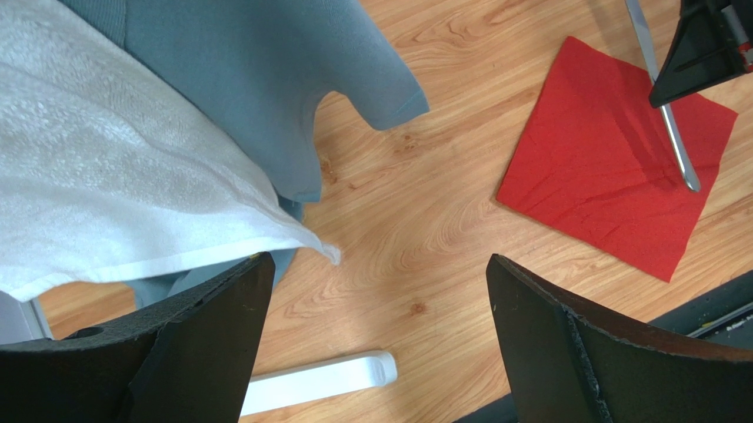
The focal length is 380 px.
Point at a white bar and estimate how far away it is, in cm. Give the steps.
Location: (318, 380)
Endpoints: (312, 363), (320, 399)
Span in the image = √((320 - 312)² + (399 - 363)²) = 37 px
Actual span ≈ 3.4 cm
Distance = focal length × actual span / span in the image = 380 × 3.4 / 37 = 34.9 cm
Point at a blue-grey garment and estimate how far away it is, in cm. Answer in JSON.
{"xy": [256, 79], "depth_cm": 18.3}
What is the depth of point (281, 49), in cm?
19.6
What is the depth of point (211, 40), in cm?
14.3
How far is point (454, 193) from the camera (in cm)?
39.8
